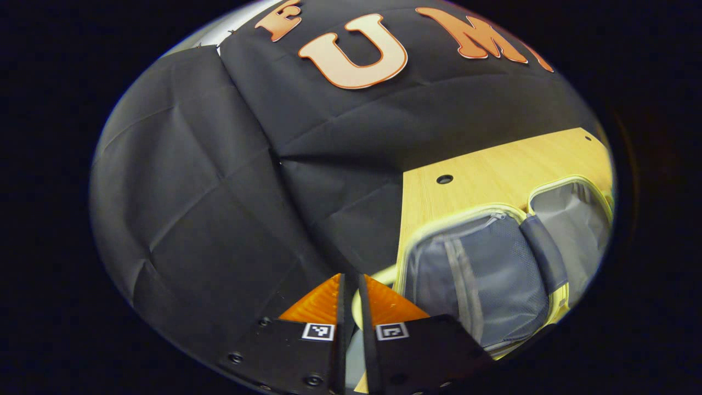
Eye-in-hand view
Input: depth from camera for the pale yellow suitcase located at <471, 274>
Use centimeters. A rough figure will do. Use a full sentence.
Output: The estimated depth of the pale yellow suitcase located at <471, 274> from the camera is 22 cm.
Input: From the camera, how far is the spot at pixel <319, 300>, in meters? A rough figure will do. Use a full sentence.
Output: The spot at pixel <319, 300> appears at a camera distance of 0.10 m.
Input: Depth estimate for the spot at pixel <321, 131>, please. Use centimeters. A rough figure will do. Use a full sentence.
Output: The camera sees the spot at pixel <321, 131> at a depth of 60 cm.
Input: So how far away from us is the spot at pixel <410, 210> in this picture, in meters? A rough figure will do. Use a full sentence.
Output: The spot at pixel <410, 210> has a depth from the camera of 0.40 m.
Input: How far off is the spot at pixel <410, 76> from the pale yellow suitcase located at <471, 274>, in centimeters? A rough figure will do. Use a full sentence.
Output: From the pale yellow suitcase located at <471, 274> to the spot at pixel <410, 76> it is 60 cm.
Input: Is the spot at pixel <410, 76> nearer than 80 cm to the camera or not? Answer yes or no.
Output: yes
